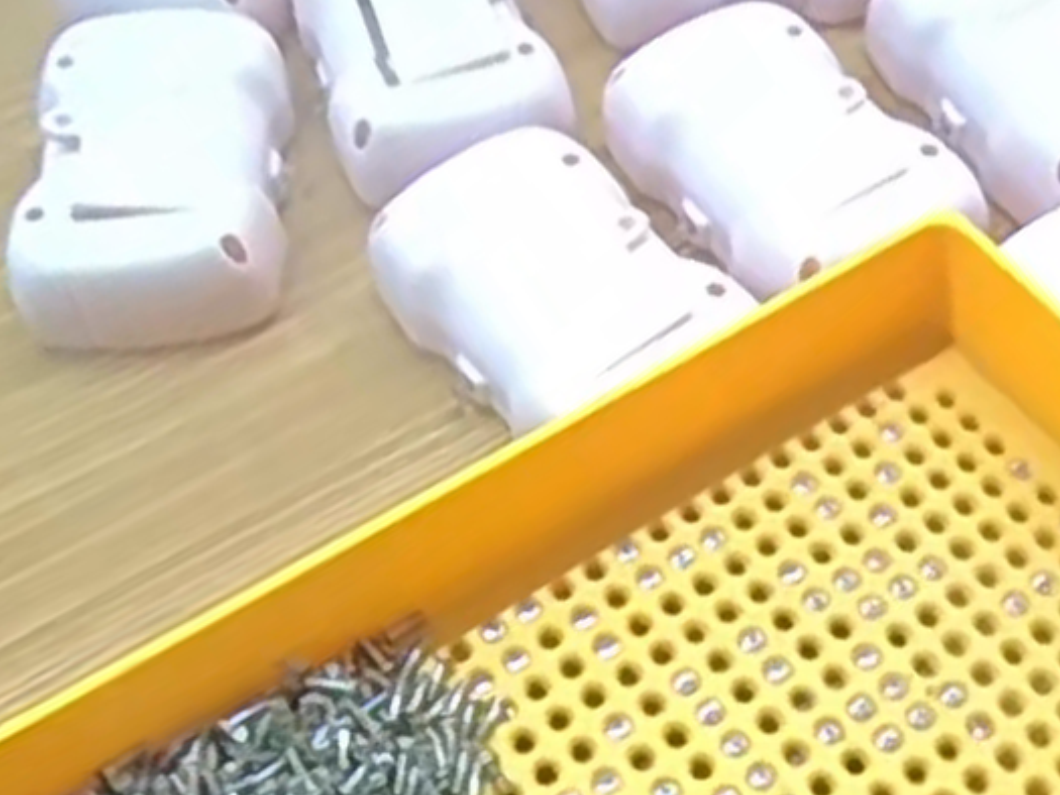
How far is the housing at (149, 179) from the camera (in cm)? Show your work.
Endpoints: (153, 9), (153, 349)
Actual span ≈ 7.5 cm
Span in the image = 349 - 9 = 340 px
Focal length ≈ 1470 px
Distance from the camera = focal length × actual span / span in the image = 1470 × 7.5 / 340 = 32.4 cm
